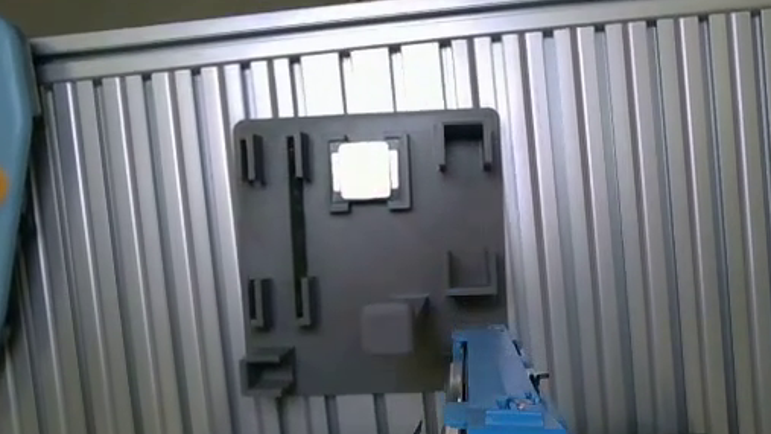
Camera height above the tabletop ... 46.7cm
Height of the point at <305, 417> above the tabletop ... 0.0cm
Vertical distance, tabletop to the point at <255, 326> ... 2.6cm
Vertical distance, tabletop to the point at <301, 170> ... 3.0cm
